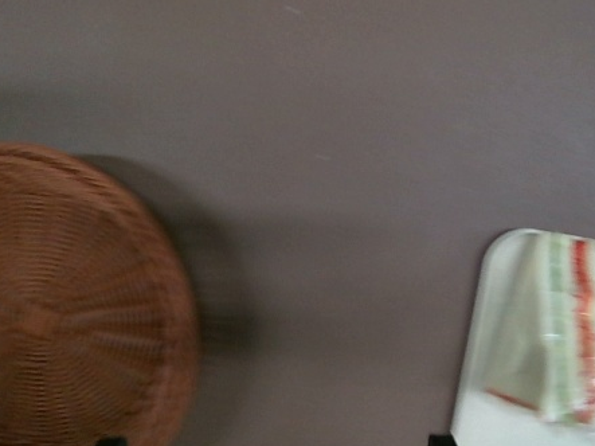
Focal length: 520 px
Let me know the depth of the surface at <261, 233>. No need to be exact. Don't use digits.
Forty-four centimetres
Is the gap between the camera and the surface at <383, 281> smaller than 18 centimetres?
No
the camera and the sandwich at pixel <560, 329> more than 80 centimetres apart?
No
In this picture, how far from the camera is the surface at <66, 284>? No need to be exact. Don't use digits.
Forty-six centimetres
The surface at <398, 315> and the sandwich at pixel <560, 329>: distance? No need to be exact. Don't use digits.
Thirteen centimetres
Work out whether the reddish-brown wicker basket at pixel <36, 319> or the surface at <548, 312> is the more distant one.
The reddish-brown wicker basket at pixel <36, 319>
camera to the surface at <309, 153> distance pls
No need to be exact. Don't use digits.
Forty-three centimetres
